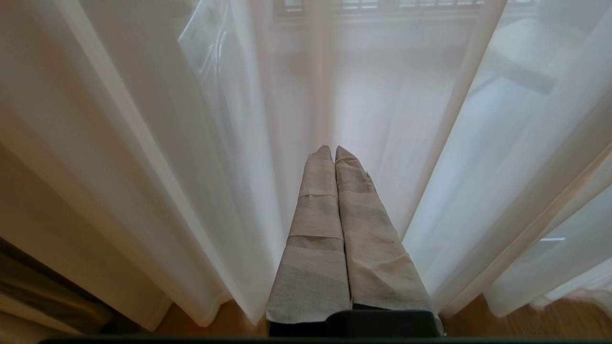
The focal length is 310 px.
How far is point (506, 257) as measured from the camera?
728mm

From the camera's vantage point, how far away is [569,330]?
1049 mm

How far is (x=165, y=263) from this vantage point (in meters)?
0.793

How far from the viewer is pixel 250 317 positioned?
104.2 cm

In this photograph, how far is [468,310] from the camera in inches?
42.60

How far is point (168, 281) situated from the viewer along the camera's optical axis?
2.692 ft

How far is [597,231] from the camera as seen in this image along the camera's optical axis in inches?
27.77

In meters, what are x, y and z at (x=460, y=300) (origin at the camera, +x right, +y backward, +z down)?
(0.464, -0.942, 0.377)

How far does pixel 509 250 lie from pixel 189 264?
2.672 ft

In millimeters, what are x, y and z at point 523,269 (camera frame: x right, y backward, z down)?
(629, -903, 273)

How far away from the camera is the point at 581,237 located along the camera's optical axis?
741 mm

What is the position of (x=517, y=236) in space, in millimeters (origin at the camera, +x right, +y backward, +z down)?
(445, -656, 128)

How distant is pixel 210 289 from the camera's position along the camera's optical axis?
3.249 ft
